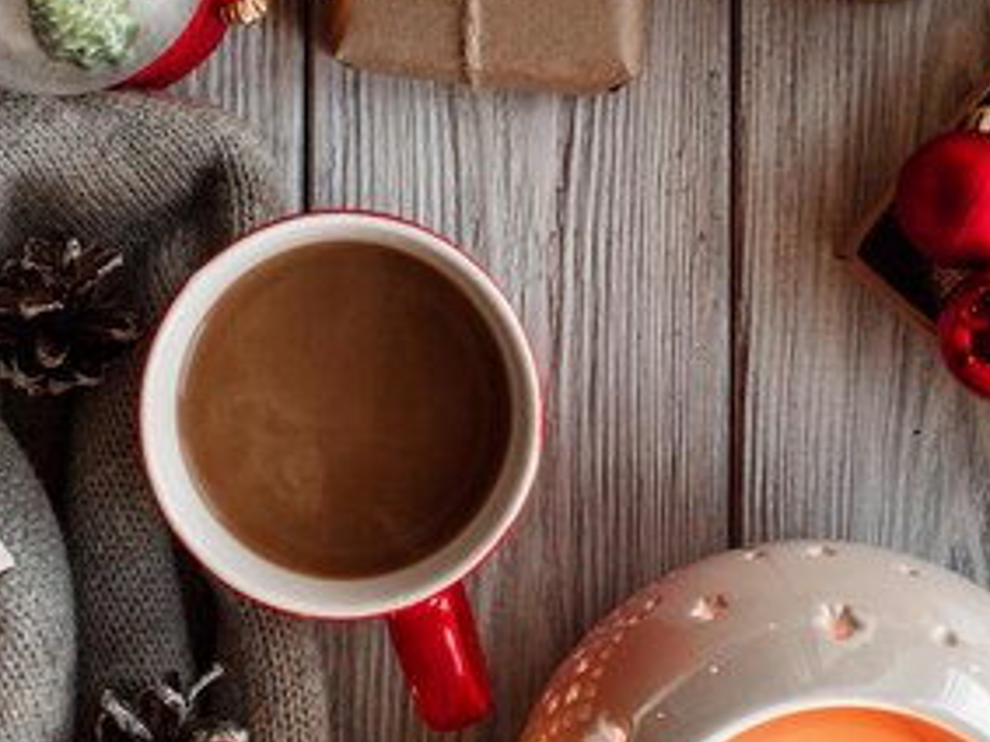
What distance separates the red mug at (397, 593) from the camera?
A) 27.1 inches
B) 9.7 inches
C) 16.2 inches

A) 27.1 inches

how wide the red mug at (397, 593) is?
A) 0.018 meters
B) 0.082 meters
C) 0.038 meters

B) 0.082 meters

